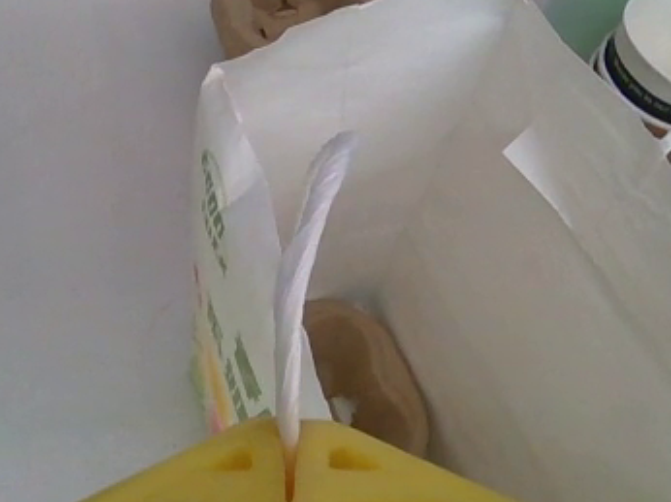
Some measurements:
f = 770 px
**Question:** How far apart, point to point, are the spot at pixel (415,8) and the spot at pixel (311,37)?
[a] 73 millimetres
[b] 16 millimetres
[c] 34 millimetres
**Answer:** c

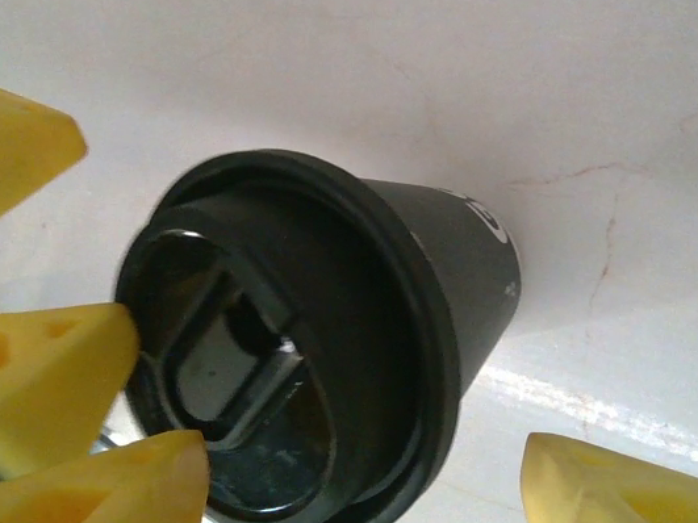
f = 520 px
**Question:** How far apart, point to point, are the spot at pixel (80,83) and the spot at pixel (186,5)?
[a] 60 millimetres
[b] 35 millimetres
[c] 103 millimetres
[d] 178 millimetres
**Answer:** c

